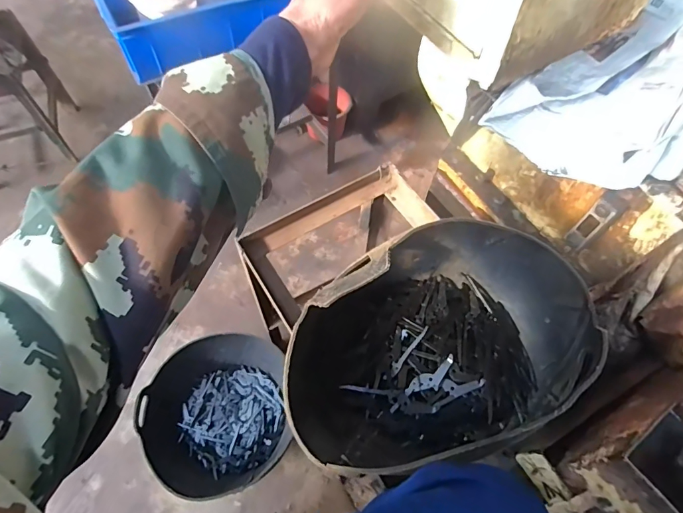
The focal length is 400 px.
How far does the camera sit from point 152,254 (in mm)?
229

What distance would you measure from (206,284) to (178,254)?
1.44 meters

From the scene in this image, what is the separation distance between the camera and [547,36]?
359mm

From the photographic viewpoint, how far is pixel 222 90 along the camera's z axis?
0.27 m

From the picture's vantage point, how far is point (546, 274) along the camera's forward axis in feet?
2.04

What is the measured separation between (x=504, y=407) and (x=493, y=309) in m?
0.17

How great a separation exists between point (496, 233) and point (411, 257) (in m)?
0.14

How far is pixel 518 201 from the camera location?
0.73 meters

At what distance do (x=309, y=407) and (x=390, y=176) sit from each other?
53.8 centimetres

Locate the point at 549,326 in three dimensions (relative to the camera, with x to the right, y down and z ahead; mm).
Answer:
(324, 109, 621)

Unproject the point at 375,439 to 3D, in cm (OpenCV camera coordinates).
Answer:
(4.9, 26.6, 58.2)

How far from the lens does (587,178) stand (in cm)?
47.8

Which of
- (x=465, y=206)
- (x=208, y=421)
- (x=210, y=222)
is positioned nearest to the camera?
(x=210, y=222)

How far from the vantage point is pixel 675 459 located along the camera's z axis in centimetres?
52.1

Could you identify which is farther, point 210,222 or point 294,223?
point 294,223

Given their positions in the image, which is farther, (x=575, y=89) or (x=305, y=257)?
(x=305, y=257)

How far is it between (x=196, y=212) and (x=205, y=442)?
1.13m

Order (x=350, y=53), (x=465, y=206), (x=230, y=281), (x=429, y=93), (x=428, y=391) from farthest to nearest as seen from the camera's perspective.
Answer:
(x=350, y=53) → (x=230, y=281) → (x=429, y=93) → (x=465, y=206) → (x=428, y=391)

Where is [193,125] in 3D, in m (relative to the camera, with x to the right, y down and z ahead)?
(-0.095, -0.084, 0.257)

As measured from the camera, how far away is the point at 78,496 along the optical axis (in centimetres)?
117.0

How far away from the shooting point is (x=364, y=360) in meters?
0.66

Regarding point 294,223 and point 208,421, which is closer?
point 294,223

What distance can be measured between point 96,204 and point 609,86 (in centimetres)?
63.8
